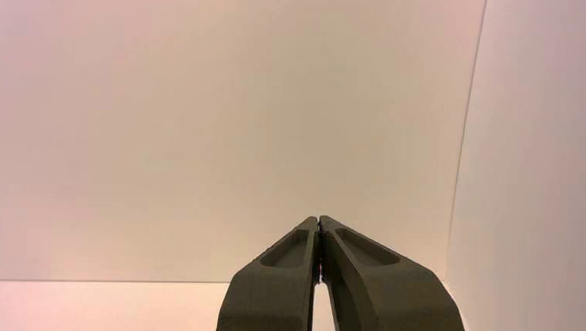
(1) Let me know the depth of point x=74, y=193. Tell me briefly.
Solution: Approximately 633 mm.
(2) What's the z-distance of point x=168, y=273 from the camera? Tell me briefly.
Solution: Around 672 mm.
(3) Point x=90, y=30 or point x=35, y=260: which one is farther away from the camera? Tell me briefly.
Solution: I think point x=35, y=260.
